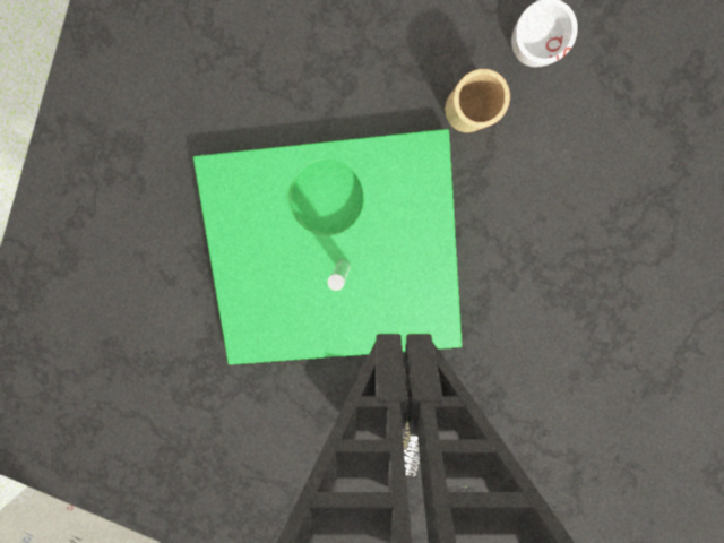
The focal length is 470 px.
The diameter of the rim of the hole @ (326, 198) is 0.054 m.
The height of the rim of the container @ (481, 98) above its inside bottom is 0.045 m.
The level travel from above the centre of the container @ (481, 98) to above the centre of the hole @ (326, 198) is 0.117 m.
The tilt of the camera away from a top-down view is 13 degrees.
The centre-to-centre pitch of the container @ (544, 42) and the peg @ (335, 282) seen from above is 0.203 m.
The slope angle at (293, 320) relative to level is 0 degrees.
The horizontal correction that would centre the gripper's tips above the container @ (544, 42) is 0.163 m.
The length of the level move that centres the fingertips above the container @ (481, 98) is 0.101 m.
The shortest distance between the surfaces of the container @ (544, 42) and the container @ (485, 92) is 0.028 m.
